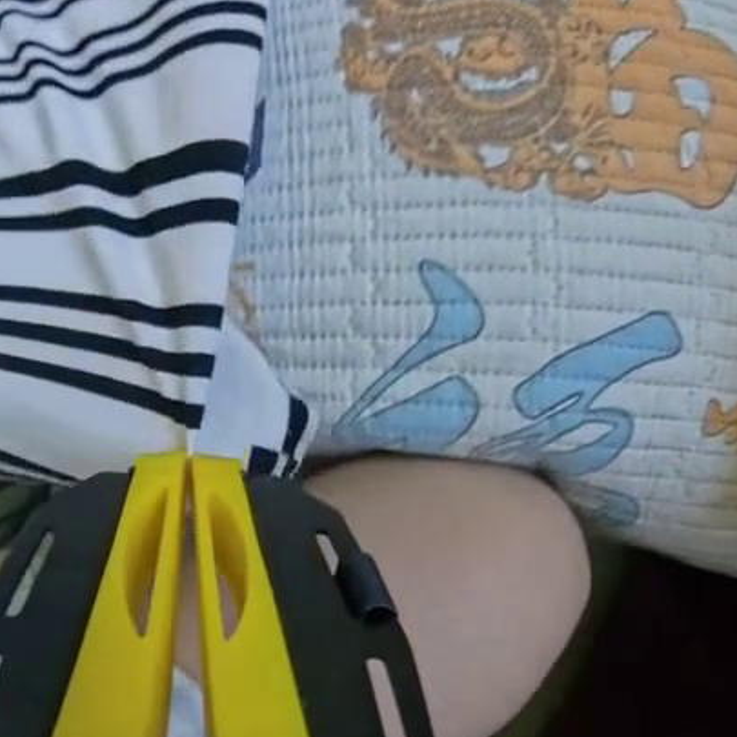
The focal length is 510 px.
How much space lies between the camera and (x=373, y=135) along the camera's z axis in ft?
0.675

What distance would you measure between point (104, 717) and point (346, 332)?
17.2 centimetres

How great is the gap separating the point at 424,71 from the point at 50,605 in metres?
0.224

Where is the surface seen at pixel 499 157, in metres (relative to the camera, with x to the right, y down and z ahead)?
(0.054, -0.081, 0.198)

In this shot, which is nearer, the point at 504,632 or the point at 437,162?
the point at 504,632

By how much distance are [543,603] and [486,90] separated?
0.193 meters

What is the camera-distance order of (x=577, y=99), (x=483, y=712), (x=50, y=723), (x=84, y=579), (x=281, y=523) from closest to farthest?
(x=50, y=723) → (x=84, y=579) → (x=281, y=523) → (x=483, y=712) → (x=577, y=99)

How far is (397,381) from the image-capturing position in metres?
0.206

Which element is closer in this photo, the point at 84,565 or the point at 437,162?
the point at 84,565

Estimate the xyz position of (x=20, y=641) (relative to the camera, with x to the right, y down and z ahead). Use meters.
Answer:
(-0.049, 0.039, 0.054)

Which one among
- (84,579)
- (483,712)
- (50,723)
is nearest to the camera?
(50,723)

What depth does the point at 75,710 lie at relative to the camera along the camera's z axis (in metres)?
0.048

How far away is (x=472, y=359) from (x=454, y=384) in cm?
1.2

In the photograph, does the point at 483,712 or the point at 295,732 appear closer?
the point at 295,732

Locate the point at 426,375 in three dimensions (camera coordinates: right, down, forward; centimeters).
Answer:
(2.3, 0.2, 20.3)

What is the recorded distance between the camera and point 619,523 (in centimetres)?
22.6

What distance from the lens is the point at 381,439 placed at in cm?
21.4

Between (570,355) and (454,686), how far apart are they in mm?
123

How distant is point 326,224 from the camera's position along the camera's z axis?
0.685ft

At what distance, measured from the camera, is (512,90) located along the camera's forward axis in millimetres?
197

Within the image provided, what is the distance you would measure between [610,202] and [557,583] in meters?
0.142

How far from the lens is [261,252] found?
21.4 centimetres

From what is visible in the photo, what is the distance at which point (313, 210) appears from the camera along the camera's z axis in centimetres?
21.0
